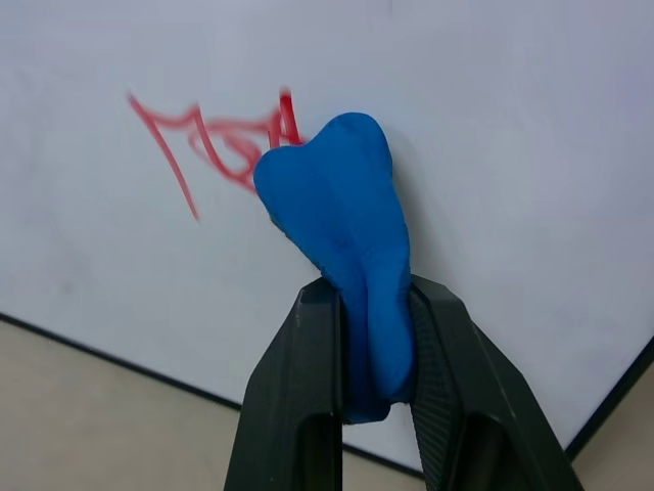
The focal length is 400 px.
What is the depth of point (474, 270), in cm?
11.4
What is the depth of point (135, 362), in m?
0.166
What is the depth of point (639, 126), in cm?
9.1
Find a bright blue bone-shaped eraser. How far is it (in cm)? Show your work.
Location: (325, 189)
Opposite edges: (312, 140), (410, 392)
Size in pixels = √((410 − 312)² + (392 − 140)²) = 270 px
Actual size ≈ 6.2 cm
Depth = focal length × actual size ÷ size in pixels = 400 × 6.2 ÷ 270 = 9.2 cm
